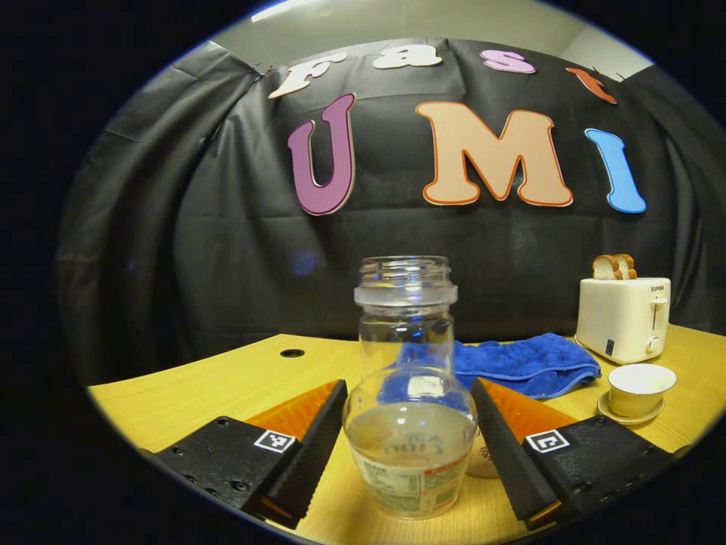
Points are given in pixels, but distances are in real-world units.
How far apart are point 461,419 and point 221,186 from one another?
2.809 ft

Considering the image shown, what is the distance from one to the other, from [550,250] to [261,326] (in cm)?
78.0

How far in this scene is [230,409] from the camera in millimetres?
260

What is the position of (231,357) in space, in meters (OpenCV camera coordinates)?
(-0.325, 0.220, 0.481)

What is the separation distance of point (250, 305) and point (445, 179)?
62.7cm

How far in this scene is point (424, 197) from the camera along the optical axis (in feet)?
1.57

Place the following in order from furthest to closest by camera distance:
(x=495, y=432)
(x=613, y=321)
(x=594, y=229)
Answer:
(x=594, y=229) → (x=613, y=321) → (x=495, y=432)

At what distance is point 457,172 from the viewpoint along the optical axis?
449 millimetres

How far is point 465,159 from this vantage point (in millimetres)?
443

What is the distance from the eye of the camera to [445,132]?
1.465 ft

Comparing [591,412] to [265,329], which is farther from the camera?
[265,329]

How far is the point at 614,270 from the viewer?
25.2cm

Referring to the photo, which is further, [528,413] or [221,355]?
[221,355]

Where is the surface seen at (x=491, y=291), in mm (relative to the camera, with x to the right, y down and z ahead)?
(269, 46, 453)

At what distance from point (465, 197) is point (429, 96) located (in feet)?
1.20

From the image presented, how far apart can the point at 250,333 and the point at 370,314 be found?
2.248ft

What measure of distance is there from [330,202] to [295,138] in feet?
0.92

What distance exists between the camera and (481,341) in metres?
0.47

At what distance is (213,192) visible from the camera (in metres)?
0.65

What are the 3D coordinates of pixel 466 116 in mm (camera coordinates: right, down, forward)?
(222, -433, 427)

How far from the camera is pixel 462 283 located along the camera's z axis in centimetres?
47.2

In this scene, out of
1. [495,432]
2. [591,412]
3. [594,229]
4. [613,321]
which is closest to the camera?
[495,432]
